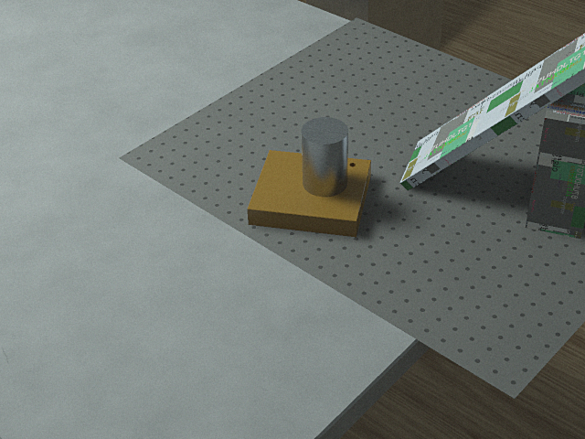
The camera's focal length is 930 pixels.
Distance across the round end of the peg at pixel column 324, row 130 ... 4.4cm
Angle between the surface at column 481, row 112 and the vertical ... 44°
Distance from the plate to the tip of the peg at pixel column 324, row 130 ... 6.3cm
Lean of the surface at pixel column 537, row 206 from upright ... 0°
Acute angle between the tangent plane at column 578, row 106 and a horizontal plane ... 0°
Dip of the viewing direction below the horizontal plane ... 41°
